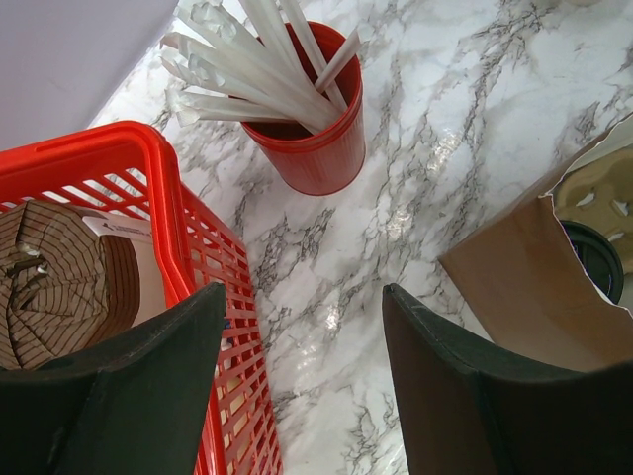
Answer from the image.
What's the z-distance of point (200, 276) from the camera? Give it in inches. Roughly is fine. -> From where the picture was taken, point (200, 276) is about 10 in away.
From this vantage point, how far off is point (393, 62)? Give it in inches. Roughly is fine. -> Point (393, 62) lies at roughly 18 in from the camera.
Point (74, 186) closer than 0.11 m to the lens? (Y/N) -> N.
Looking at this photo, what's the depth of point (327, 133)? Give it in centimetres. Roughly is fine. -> Point (327, 133) appears at a camera distance of 30 cm.
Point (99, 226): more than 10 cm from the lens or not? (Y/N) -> Y.
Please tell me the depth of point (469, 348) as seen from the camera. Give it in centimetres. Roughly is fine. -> The range from the camera to point (469, 348) is 8 cm.
